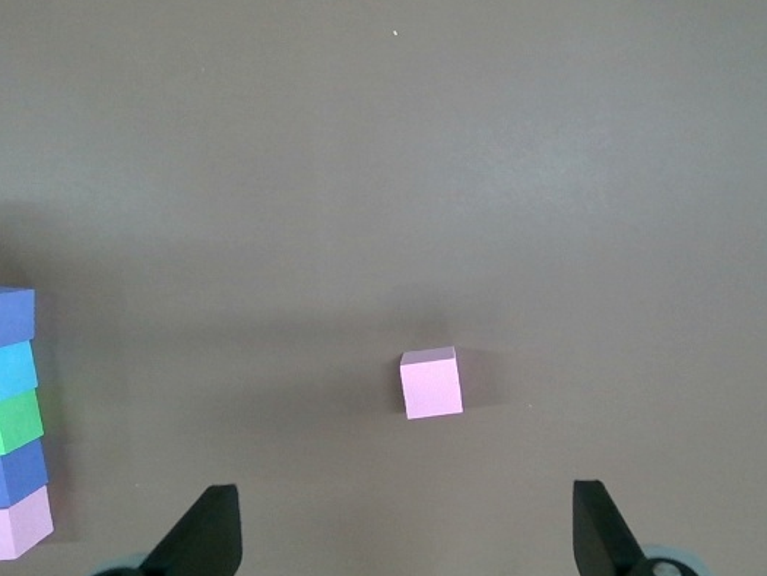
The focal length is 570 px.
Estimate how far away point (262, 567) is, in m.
0.692
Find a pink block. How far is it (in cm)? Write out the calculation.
Location: (430, 370)
Endpoints: (404, 386), (457, 379)
Apparent size = sqrt((457 - 404)^2 + (386 - 379)^2) = 53 px
True size: about 5.8 cm
Depth = focal length * true size / apparent size = 570 * 5.8 / 53 = 62.4 cm
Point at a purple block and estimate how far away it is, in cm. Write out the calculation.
Location: (5, 312)
Endpoints: (4, 287), (4, 345)
Apparent size = 345 - 287 = 58 px
True size: about 6.5 cm
Depth = focal length * true size / apparent size = 570 * 6.5 / 58 = 63.9 cm
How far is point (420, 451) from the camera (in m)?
0.672
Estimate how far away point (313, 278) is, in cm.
65.3
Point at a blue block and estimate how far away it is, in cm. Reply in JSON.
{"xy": [10, 477], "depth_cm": 63.3}
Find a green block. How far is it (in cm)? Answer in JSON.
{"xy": [8, 423], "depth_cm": 62.9}
